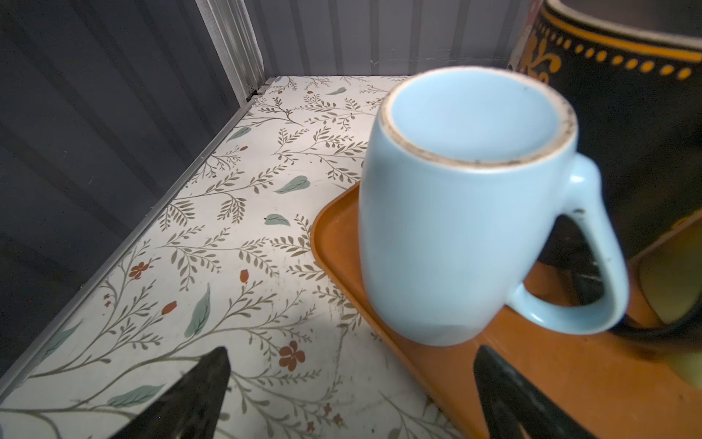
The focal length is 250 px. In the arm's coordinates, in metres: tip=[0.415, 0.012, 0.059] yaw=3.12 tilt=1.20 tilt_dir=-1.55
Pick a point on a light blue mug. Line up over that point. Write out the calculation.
Light blue mug: pixel (476, 169)
Spot straight below the gripper: (358, 387)
Offset right in the image: about 0.038 m
Offset up in the image: about 0.025 m
Image right, in the arm's axes = (cos(yaw), sin(yaw)) = (cos(3.12), sin(3.12)) = (-1.000, 0.022)
Image up, in the arm's axes = (-sin(yaw), cos(yaw)) = (-0.022, -1.000)
Move = offset right * image right + offset up * image up = 0.038 * (-1.000, 0.022) + 0.025 * (-0.022, -1.000) = (-0.039, -0.024) m
Target = tip + move = (0.415, 0.012) + (-0.039, -0.024) = (0.376, -0.012) m
Distance to move = sqrt((-0.039)^2 + (-0.024)^2) = 0.046 m
Lined up before the move (within 0.02 m)? 0.046 >= 0.02, so no
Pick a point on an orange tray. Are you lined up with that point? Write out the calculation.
Orange tray: pixel (620, 390)
Spot straight below the gripper: (358, 387)
Offset right in the image: about 0.124 m
Offset up in the image: about -0.004 m
Image right, in the arm's axes = (cos(yaw), sin(yaw)) = (cos(3.12), sin(3.12)) = (-1.000, 0.022)
Image up, in the arm's axes = (-sin(yaw), cos(yaw)) = (-0.022, -1.000)
Move = offset right * image right + offset up * image up = 0.124 * (-1.000, 0.022) + (-0.004) * (-0.022, -1.000) = (-0.124, 0.007) m
Target = tip + move = (0.415, 0.012) + (-0.124, 0.007) = (0.291, 0.019) m
Distance to move = sqrt((-0.124)^2 + 0.007^2) = 0.124 m
Lined up (within 0.02 m)? 0.124 >= 0.02, so no
